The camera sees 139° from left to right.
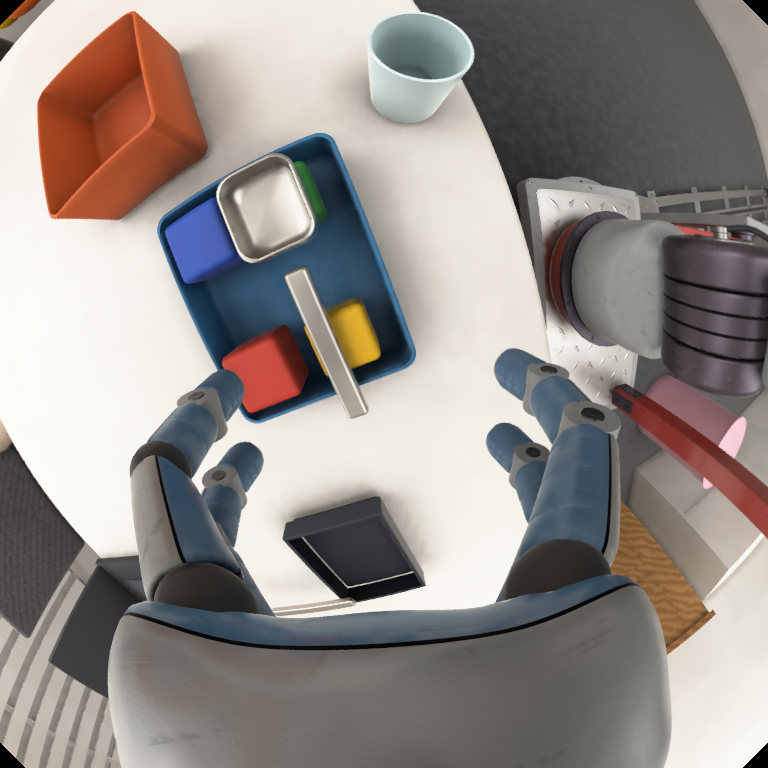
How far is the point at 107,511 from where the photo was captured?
27.9 centimetres

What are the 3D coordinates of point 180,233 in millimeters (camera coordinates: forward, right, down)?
(141, -117, -86)

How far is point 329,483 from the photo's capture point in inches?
10.68

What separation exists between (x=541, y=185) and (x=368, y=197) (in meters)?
0.260

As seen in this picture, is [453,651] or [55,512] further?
[55,512]

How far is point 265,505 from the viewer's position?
0.913 ft

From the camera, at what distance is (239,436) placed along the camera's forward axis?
0.247 metres

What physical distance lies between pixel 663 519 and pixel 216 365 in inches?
79.87

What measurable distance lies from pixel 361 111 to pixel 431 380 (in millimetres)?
207

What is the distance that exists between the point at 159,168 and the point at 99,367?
18.8 centimetres

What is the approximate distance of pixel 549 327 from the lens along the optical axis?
0.370 m

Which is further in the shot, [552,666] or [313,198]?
[313,198]

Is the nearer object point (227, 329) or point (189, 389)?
point (227, 329)

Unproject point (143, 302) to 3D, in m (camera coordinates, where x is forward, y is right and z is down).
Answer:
(0.196, -0.192, -0.065)

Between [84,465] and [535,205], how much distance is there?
63.0 centimetres

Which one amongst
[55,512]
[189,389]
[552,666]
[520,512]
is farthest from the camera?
[55,512]

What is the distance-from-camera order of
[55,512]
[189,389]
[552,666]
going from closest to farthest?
[552,666] → [189,389] → [55,512]

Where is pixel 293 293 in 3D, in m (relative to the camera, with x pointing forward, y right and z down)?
(0.158, -0.048, -0.048)

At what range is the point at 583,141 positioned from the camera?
2.467ft

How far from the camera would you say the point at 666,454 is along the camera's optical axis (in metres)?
1.317

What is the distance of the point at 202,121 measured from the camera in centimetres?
14.8

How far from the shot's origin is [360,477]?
271mm

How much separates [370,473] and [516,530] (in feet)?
0.650
